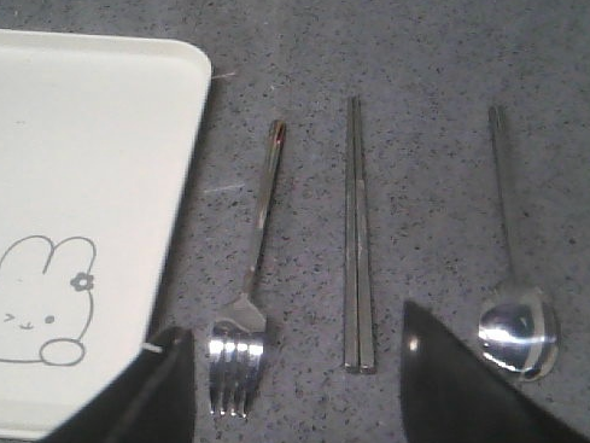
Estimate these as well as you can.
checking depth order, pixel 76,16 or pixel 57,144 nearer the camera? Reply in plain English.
Between pixel 76,16 and pixel 57,144, the one closer to the camera is pixel 57,144.
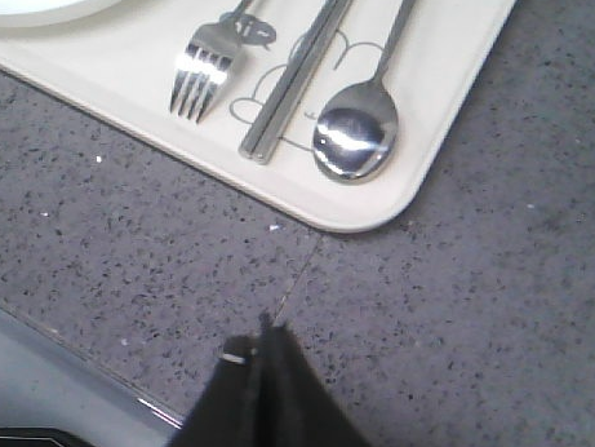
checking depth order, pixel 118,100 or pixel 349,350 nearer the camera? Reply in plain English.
Between pixel 118,100 and pixel 349,350, the one closer to the camera is pixel 349,350.
